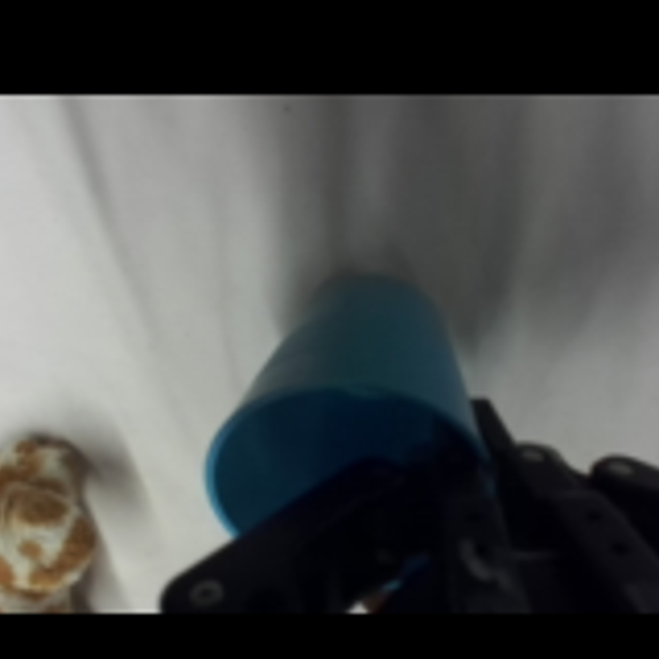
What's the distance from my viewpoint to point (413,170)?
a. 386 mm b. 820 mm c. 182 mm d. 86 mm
c. 182 mm
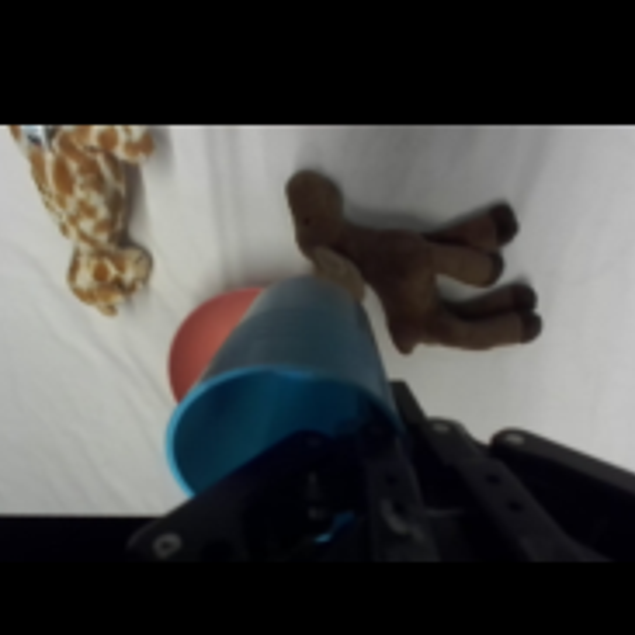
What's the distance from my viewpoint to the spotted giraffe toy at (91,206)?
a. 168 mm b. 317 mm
b. 317 mm
